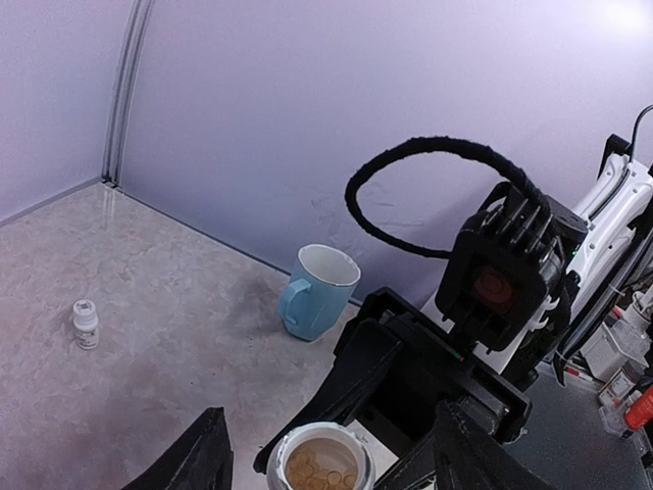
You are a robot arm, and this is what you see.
- Looking from the camera, on which side of the pale blue mug would you find the small capped white bottle at (85,324), left or right?
- Left
- Which way would a fan aimed from the small capped white bottle at (85,324) at the pale blue mug push the air, right or left as seen by the camera?
- Right
